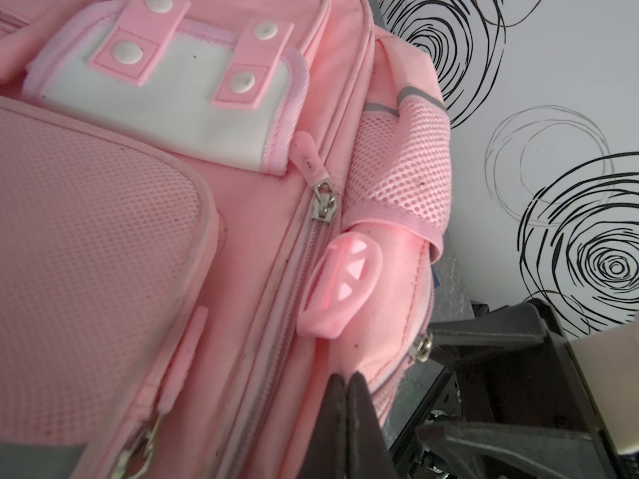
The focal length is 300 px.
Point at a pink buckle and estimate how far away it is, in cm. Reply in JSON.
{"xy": [346, 274], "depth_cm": 10.0}
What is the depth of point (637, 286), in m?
0.487
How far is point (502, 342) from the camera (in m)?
0.158
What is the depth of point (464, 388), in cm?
19.8
